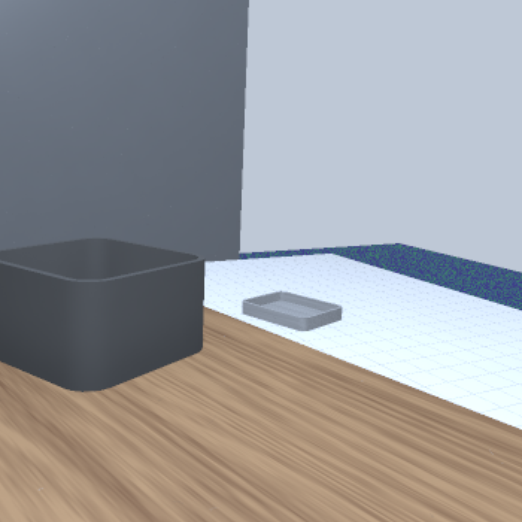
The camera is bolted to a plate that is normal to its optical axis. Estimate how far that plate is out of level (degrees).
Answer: about 79 deg
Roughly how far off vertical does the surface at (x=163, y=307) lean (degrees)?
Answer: about 0 deg
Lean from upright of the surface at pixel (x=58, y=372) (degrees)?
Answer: about 0 deg
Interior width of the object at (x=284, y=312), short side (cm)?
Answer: about 5.1 cm
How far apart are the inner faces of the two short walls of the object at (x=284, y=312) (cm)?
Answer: about 6.3 cm
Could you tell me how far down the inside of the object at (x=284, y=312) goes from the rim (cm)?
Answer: about 0.8 cm
